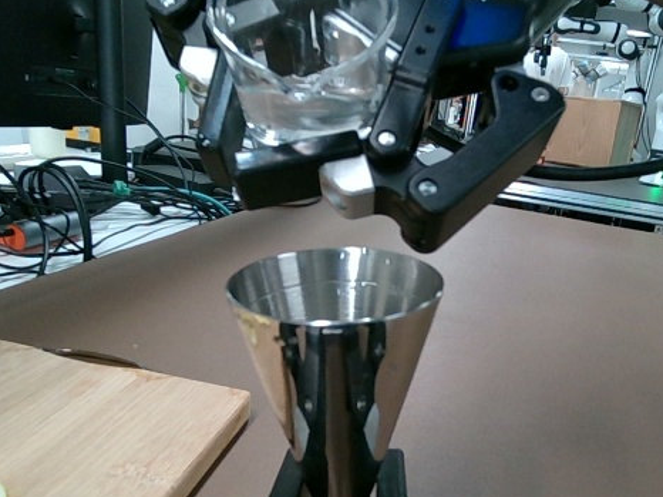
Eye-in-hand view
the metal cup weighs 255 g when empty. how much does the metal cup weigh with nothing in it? it weighs 255 g when empty.
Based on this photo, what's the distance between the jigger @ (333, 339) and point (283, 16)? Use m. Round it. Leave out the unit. 0.11
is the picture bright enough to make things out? yes, it's well lit
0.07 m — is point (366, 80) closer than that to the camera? no
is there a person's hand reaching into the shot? no, there isn't
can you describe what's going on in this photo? a black robot gripper is holding a clear container above a shiny metal cup on a brown tabletop. there's a wooden board at the lower left and a tangle of cables behind it. more robot arms and a brown box are visible in the background.
